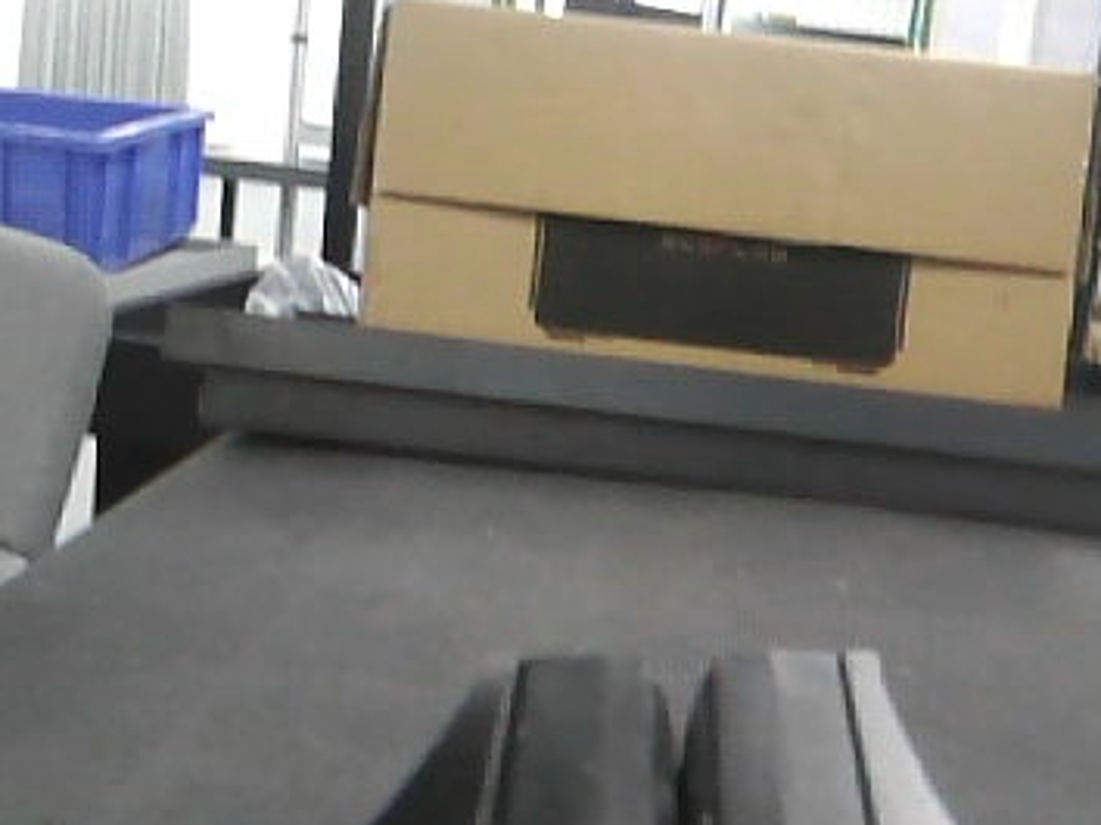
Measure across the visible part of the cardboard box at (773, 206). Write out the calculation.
Actual size ~ 43.1 cm
Endpoints: (378, 159), (1076, 242)
Size in pixels = sqrt((1076 - 378)**2 + (242 - 159)**2) = 703 px
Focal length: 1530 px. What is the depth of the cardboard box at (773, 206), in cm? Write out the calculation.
Distance = focal length * actual size / size in pixels = 1530 * 43.1 / 703 = 93.8 cm
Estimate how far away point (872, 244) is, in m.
0.931
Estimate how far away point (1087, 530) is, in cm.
94.8
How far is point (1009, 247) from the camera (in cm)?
93.4
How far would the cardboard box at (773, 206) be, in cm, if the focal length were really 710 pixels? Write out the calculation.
Distance = focal length * actual size / size in pixels = 710 * 43.1 / 703 = 43.5 cm
